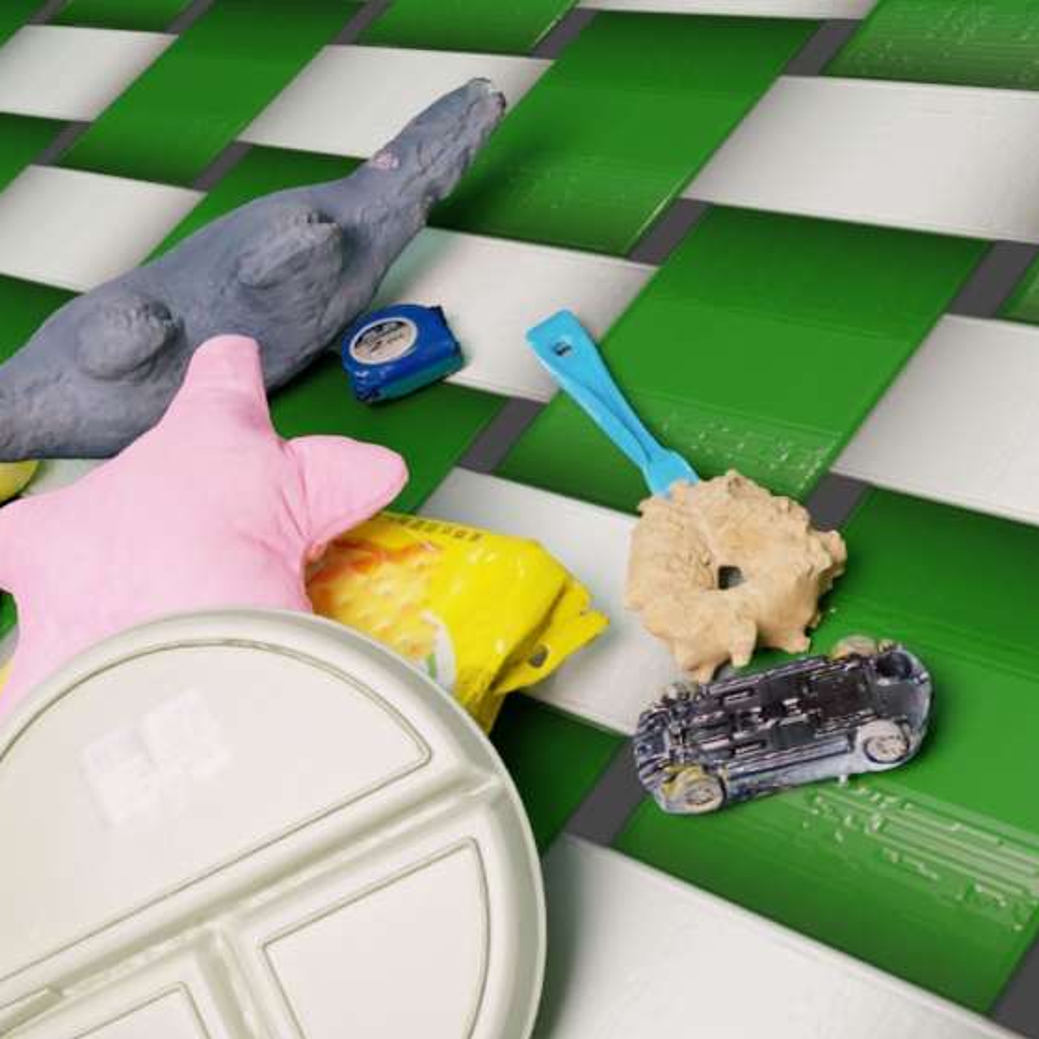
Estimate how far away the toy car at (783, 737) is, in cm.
61.0
